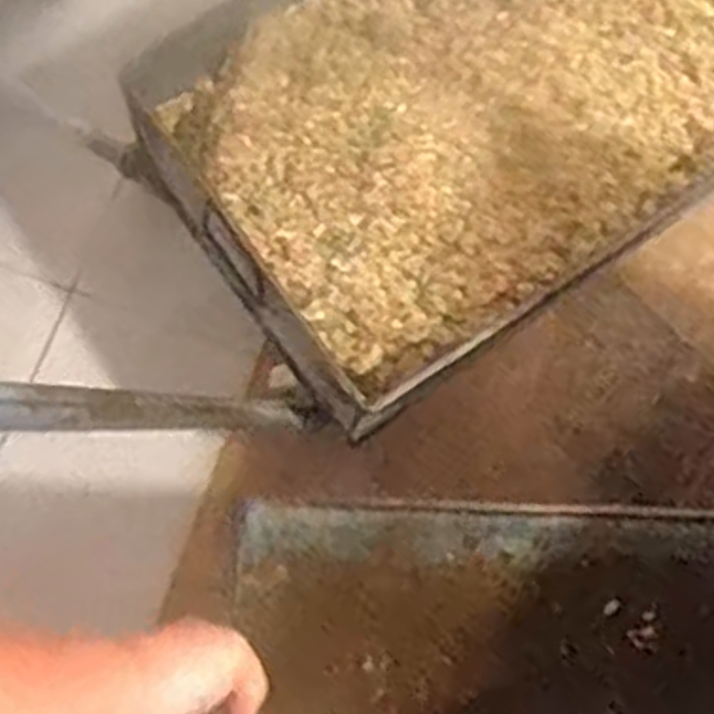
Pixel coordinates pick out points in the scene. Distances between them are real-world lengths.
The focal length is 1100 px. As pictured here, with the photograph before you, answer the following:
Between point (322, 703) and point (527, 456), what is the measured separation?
23.61 inches

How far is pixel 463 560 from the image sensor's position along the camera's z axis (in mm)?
907

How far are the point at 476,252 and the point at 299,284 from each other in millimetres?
187

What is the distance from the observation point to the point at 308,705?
35.87 inches

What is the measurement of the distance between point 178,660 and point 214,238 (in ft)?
2.194

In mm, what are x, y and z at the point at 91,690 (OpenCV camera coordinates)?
(-123, 153, 519)

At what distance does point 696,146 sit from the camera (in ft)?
4.030

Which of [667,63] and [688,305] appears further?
[688,305]

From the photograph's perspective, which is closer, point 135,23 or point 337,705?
point 337,705

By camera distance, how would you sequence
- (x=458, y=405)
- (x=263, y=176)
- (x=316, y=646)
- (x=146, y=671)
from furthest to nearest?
(x=458, y=405), (x=263, y=176), (x=316, y=646), (x=146, y=671)

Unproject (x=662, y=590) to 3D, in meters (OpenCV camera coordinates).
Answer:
(0.239, 0.181, 0.918)

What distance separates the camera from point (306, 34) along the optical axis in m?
1.246

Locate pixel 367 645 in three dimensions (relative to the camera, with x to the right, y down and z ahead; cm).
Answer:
(0.6, 22.7, 91.2)

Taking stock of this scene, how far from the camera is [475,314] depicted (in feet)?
3.666

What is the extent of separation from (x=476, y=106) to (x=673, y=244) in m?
0.420

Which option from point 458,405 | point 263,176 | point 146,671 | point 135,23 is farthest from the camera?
point 135,23

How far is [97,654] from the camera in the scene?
531mm

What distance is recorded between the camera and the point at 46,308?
55.50 inches

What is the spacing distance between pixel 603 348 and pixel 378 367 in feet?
1.388

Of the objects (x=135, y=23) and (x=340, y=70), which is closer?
(x=340, y=70)

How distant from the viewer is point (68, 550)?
59.21 inches

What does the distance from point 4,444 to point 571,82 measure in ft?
2.726

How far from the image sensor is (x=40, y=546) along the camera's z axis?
1494 mm
